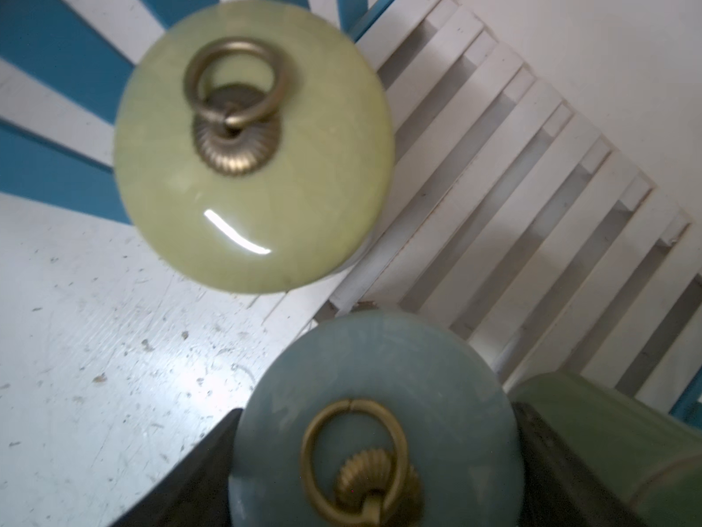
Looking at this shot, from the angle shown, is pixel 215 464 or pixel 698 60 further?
pixel 698 60

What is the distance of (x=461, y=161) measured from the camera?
0.582ft

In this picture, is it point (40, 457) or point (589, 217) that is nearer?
point (589, 217)

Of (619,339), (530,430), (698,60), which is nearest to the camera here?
(530,430)

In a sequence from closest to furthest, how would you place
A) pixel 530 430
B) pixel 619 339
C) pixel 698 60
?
pixel 530 430, pixel 619 339, pixel 698 60

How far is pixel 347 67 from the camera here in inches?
3.08

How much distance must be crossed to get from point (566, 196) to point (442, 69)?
0.106 m

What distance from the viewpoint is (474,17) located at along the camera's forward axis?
176mm

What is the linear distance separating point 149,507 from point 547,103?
9.50 inches

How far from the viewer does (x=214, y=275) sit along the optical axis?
0.082m

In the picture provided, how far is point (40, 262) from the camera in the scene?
0.648ft

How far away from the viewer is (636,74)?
186mm

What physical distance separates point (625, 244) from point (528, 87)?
108 mm

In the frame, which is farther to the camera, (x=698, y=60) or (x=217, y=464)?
(x=698, y=60)

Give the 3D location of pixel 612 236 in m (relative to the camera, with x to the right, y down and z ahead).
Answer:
(0.162, -0.015, 0.170)

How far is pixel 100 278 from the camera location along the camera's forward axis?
0.196 metres

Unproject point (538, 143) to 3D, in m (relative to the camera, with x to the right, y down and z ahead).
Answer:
(0.119, -0.071, 0.177)

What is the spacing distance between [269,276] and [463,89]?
166 millimetres

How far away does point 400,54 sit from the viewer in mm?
180

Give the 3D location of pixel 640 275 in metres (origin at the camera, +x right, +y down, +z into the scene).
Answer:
(0.180, 0.007, 0.169)

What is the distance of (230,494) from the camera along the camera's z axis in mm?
81

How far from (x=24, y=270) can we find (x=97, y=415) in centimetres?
9.3

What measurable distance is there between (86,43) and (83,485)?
222mm
